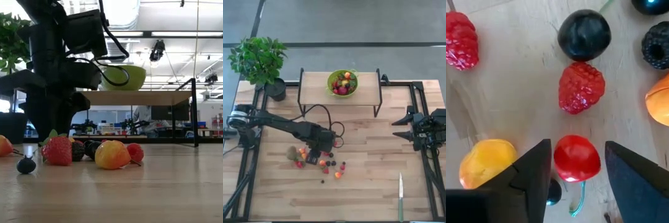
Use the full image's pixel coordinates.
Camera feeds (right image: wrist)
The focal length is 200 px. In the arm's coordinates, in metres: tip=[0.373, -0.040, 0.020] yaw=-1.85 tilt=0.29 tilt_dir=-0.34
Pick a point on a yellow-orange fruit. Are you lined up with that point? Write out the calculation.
Yellow-orange fruit: at (487, 162)
Spot straight below the gripper: (578, 148)
Offset right in the image ~ -0.045 m
Offset up in the image ~ -0.003 m
Image right, in the arm's axes = (cos(yaw), sin(yaw)) = (cos(-1.85), sin(-1.85)) = (-0.276, -0.961)
Image up, in the arm's axes = (-sin(yaw), cos(yaw)) = (0.961, -0.276)
Move = offset right * image right + offset up * image up = -0.045 * (-0.276, -0.961) + (-0.003) * (0.961, -0.276) = (0.010, 0.044) m
Target = tip + move = (0.373, -0.040) + (0.010, 0.044) = (0.383, 0.004) m
Distance to move = sqrt(0.010**2 + 0.044**2) = 0.045 m
Lined up (within 0.02 m)? 0.045 >= 0.02, so no
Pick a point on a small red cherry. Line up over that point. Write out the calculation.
Small red cherry: at (577, 157)
Spot straight below the gripper: (578, 148)
Offset right in the image ~ -0.002 m
Offset up in the image ~ -0.002 m
Image right, in the arm's axes = (cos(yaw), sin(yaw)) = (cos(-1.85), sin(-1.85)) = (-0.276, -0.961)
Image up, in the arm's axes = (-sin(yaw), cos(yaw)) = (0.961, -0.276)
Move = offset right * image right + offset up * image up = -0.002 * (-0.276, -0.961) + (-0.002) * (0.961, -0.276) = (-0.001, 0.002) m
Target = tip + move = (0.373, -0.040) + (-0.001, 0.002) = (0.372, -0.038) m
Distance to move = sqrt((-0.001)**2 + 0.002**2) = 0.002 m
Lined up before moving (within 0.02 m)? 0.002 < 0.02, so yes
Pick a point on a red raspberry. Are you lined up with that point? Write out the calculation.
Red raspberry: at (581, 88)
Spot straight below the gripper: (578, 148)
Offset right in the image ~ 0.000 m
Offset up in the image ~ 0.032 m
Image right, in the arm's axes = (cos(yaw), sin(yaw)) = (cos(-1.85), sin(-1.85)) = (-0.276, -0.961)
Image up, in the arm's axes = (-sin(yaw), cos(yaw)) = (0.961, -0.276)
Move = offset right * image right + offset up * image up = 0.000 * (-0.276, -0.961) + 0.032 * (0.961, -0.276) = (0.031, -0.009) m
Target = tip + move = (0.373, -0.040) + (0.031, -0.009) = (0.404, -0.049) m
Distance to move = sqrt(0.031**2 + (-0.009)**2) = 0.032 m
Lined up (within 0.02 m)? 0.032 >= 0.02, so no
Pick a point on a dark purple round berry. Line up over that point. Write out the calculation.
Dark purple round berry: at (584, 34)
Spot straight below the gripper: (578, 148)
Offset right in the image ~ 0.001 m
Offset up in the image ~ 0.057 m
Image right, in the arm's axes = (cos(yaw), sin(yaw)) = (cos(-1.85), sin(-1.85)) = (-0.276, -0.961)
Image up, in the arm's axes = (-sin(yaw), cos(yaw)) = (0.961, -0.276)
Move = offset right * image right + offset up * image up = 0.001 * (-0.276, -0.961) + 0.057 * (0.961, -0.276) = (0.055, -0.017) m
Target = tip + move = (0.373, -0.040) + (0.055, -0.017) = (0.428, -0.057) m
Distance to move = sqrt(0.055**2 + (-0.017)**2) = 0.058 m
Lined up before moving (within 0.02 m)? 0.058 >= 0.02, so no
